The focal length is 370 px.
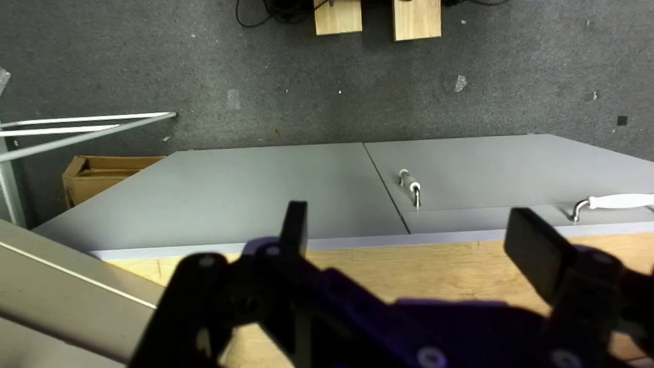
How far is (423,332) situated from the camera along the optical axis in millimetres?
75

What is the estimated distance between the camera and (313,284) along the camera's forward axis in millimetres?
92

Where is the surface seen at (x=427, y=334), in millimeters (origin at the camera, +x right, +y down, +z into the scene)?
(20, 30, 75)

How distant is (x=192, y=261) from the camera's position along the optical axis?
107mm

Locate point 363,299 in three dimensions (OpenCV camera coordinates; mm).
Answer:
(8, 27, 88)

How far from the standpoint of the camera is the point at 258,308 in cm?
11.6

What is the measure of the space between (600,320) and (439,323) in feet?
0.110

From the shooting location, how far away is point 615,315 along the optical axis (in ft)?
0.276

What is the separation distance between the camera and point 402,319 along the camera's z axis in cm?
7.8

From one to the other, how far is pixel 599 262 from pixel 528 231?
3.1 cm

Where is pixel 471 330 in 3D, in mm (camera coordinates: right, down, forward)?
(33, 34, 87)

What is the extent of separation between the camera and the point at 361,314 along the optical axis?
0.083 metres

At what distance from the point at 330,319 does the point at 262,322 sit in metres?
0.041

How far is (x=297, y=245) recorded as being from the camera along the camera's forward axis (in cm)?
12.5

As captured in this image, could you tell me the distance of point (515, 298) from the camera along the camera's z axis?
20.88 inches
